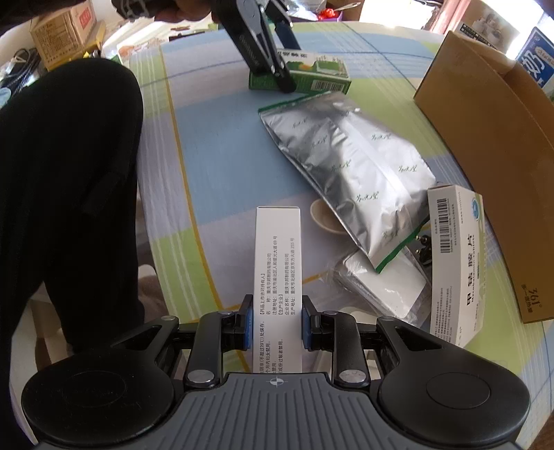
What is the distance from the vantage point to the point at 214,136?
0.741ft

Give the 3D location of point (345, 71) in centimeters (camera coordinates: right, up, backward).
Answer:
(7.8, 17.5, -21.9)

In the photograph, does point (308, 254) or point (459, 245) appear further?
point (308, 254)

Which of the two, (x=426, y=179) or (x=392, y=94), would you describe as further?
(x=392, y=94)

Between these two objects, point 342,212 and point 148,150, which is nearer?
point 342,212

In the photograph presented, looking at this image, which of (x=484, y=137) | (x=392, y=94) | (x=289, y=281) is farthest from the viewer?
(x=392, y=94)

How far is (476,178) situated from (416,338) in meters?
0.23

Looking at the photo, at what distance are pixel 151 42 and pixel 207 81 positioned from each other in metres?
0.67

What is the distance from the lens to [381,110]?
0.25 m

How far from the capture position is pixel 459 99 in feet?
0.60

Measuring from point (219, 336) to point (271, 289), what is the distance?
47mm

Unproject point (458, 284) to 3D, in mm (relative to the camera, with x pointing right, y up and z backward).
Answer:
(122, -27, -136)

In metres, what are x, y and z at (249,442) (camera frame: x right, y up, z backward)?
(-0.004, -0.037, -0.039)

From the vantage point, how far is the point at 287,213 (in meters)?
0.14

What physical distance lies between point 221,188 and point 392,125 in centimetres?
19.5

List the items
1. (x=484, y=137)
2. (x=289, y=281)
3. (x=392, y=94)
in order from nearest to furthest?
(x=289, y=281)
(x=484, y=137)
(x=392, y=94)

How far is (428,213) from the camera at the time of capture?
0.16m

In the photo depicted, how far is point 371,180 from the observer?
6.38 inches

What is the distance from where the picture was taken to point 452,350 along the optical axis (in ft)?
0.20

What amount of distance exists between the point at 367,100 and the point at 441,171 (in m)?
0.11

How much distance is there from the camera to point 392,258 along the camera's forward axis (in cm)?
15.6

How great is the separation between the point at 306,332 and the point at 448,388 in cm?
6.6

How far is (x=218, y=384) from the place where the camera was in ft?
0.19
